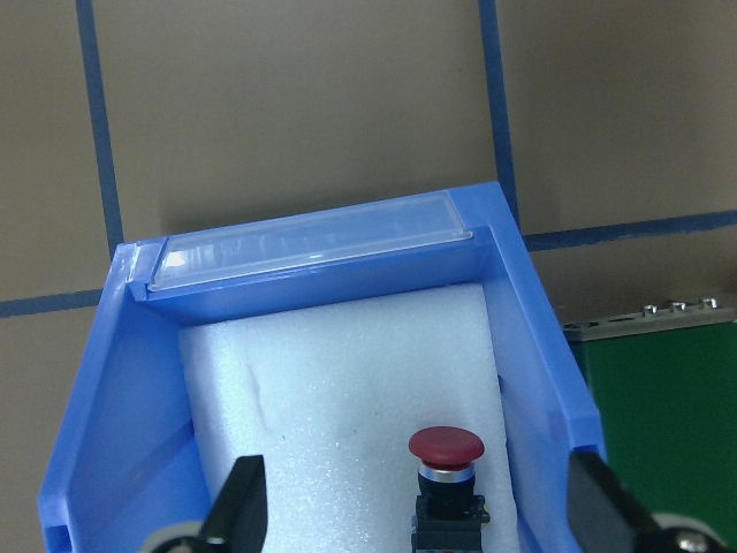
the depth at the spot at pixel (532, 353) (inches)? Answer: 8.4
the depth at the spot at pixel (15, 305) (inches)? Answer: 13.1
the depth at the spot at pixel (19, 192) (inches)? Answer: 12.9
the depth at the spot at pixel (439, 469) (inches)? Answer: 10.7
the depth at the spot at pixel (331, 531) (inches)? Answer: 11.9
